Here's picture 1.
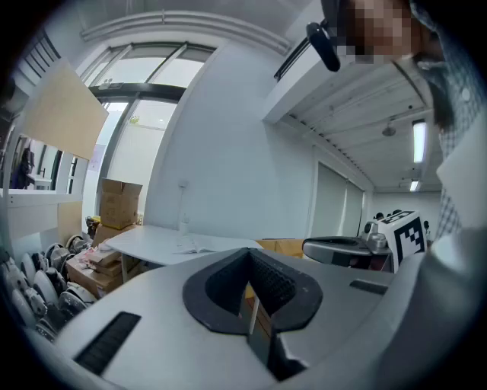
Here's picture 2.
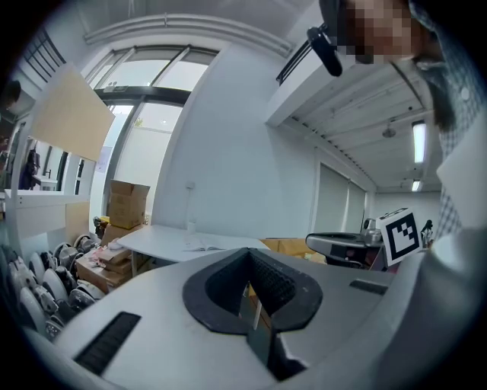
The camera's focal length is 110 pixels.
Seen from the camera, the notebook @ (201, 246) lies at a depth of 0.8 metres.
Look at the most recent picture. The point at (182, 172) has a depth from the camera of 1.2 metres.
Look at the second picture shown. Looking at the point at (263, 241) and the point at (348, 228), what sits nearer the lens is the point at (263, 241).
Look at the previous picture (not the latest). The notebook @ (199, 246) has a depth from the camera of 0.8 metres.
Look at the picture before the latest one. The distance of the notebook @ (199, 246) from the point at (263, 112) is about 1.9 metres.
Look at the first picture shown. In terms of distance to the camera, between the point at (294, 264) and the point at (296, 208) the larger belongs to the point at (296, 208).
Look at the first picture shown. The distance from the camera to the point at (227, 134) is 1.3 metres.
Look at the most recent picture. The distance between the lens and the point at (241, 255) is 0.1 metres.
